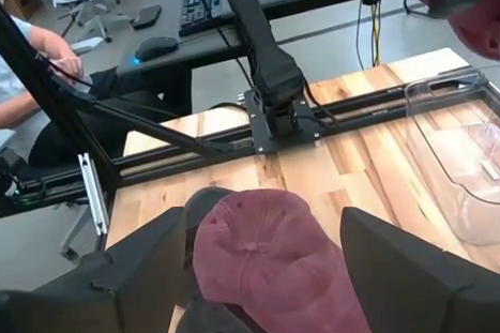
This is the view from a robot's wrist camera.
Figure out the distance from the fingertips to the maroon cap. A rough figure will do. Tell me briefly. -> That's about 15 inches.
